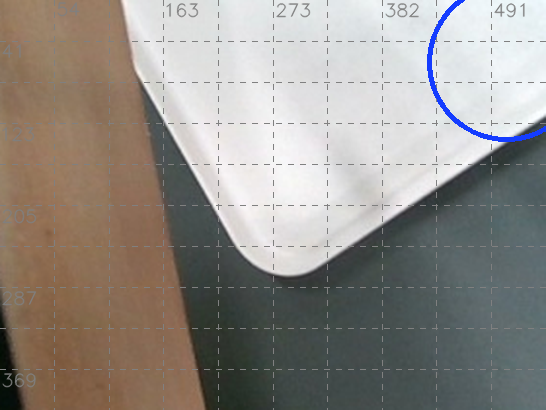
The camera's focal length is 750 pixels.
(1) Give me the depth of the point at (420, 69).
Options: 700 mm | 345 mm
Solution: 345 mm
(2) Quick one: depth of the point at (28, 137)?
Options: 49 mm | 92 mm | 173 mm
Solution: 173 mm
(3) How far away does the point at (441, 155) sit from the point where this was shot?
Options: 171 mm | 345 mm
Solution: 345 mm
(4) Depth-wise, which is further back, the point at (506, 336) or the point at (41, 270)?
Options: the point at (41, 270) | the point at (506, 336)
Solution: the point at (506, 336)
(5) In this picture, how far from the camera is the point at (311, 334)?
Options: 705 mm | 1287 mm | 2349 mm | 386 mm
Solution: 386 mm
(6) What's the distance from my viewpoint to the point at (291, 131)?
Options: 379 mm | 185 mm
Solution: 379 mm
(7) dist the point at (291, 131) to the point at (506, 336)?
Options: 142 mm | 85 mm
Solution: 142 mm
